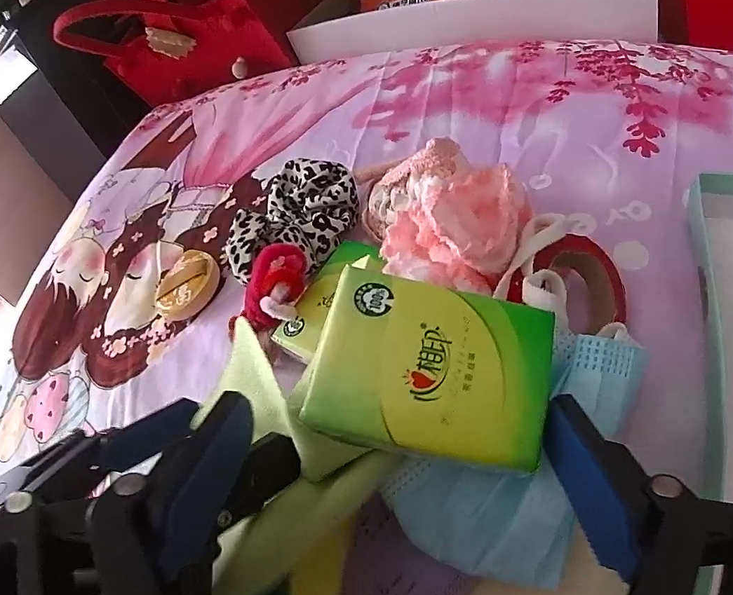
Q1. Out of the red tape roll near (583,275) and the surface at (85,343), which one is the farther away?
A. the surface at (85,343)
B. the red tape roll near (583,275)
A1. A

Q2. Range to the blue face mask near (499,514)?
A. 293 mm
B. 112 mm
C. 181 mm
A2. B

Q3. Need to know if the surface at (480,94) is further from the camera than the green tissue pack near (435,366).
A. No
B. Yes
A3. B

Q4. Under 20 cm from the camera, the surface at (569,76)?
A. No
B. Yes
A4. A

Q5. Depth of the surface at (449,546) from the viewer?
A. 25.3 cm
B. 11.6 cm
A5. B

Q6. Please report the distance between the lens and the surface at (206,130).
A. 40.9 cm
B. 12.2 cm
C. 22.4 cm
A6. A

